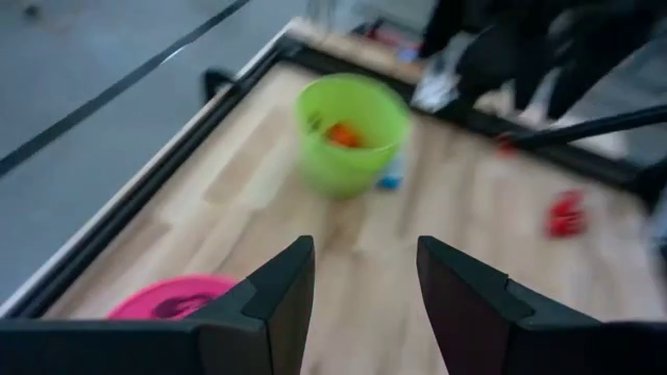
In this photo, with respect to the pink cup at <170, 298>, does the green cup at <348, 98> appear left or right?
Right.
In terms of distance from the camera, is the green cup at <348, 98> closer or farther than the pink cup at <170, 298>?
Farther.
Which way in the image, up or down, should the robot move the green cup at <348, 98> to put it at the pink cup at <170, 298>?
Down.
